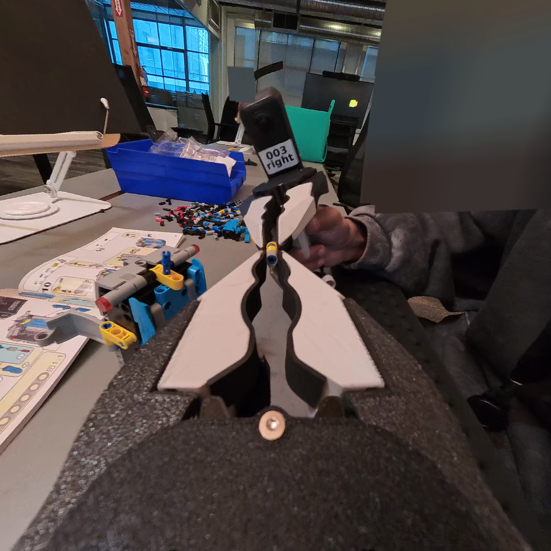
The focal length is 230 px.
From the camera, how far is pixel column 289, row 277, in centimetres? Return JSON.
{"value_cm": 11}

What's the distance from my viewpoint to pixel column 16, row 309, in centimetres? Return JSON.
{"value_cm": 23}

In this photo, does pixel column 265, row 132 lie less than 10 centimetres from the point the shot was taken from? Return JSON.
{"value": false}

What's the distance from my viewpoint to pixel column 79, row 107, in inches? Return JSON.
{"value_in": 16}

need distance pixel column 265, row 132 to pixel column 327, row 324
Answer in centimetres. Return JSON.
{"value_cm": 23}

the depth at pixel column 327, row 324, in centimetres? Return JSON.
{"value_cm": 8}

